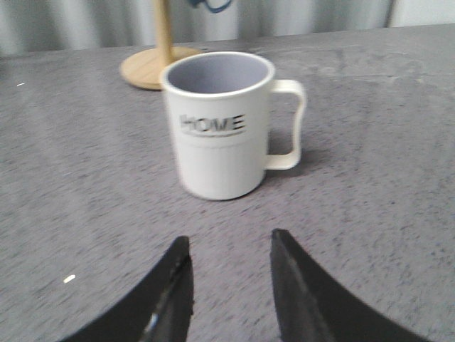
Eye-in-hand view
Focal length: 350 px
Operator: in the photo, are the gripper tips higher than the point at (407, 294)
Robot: yes
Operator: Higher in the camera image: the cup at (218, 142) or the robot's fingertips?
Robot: the cup at (218, 142)
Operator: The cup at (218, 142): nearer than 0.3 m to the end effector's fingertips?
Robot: yes
